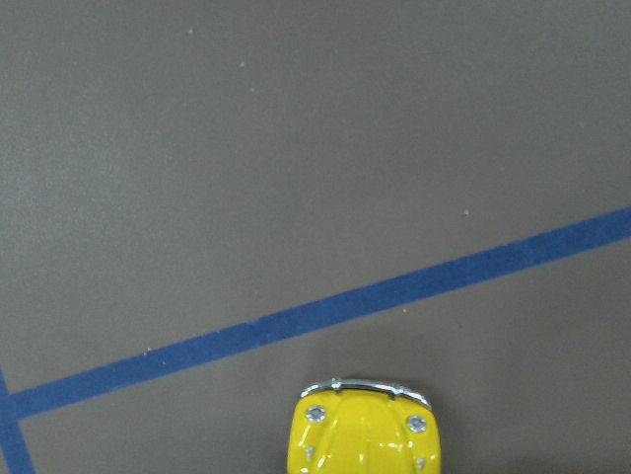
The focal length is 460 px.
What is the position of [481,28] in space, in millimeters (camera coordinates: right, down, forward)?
(55, -70, 152)

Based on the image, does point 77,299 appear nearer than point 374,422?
No

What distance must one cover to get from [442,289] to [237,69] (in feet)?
0.340

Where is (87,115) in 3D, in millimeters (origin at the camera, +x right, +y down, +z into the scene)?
(-81, -44, 162)

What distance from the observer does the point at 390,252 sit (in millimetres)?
158

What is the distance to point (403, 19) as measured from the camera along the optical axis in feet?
0.505

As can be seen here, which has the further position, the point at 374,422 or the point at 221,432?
the point at 221,432

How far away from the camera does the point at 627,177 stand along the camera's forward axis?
15.2cm

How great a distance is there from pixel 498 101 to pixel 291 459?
13.4 centimetres

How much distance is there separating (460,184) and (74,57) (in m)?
0.142

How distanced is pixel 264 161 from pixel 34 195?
85mm

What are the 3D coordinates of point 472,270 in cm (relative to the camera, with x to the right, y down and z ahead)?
(5.4, 1.1, 15.6)

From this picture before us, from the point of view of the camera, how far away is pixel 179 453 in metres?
0.165

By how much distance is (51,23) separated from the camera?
161mm

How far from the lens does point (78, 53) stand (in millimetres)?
161

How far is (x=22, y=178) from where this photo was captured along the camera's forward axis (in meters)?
0.164

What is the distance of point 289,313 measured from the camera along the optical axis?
0.161 m

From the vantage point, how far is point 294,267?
160 millimetres

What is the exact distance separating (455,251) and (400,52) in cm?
7.0

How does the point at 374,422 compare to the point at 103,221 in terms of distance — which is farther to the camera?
the point at 103,221

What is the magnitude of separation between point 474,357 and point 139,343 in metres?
0.118
